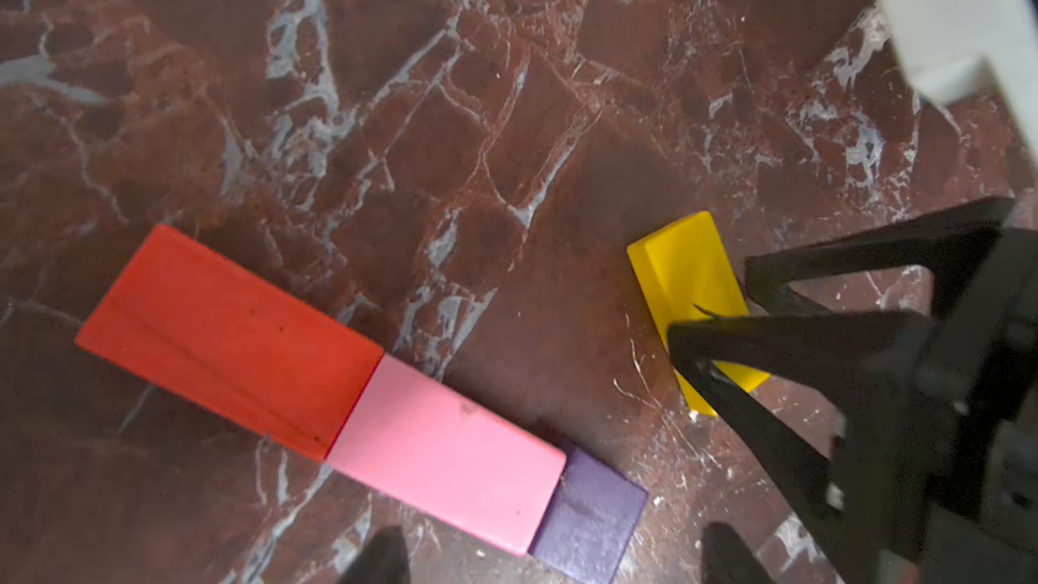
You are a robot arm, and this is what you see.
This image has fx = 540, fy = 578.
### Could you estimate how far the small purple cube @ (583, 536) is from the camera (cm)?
15.7 cm.

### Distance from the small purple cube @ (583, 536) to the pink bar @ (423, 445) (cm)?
5.4 cm.

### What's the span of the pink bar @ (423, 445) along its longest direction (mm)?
59 mm.

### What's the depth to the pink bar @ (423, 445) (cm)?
14.3 cm.

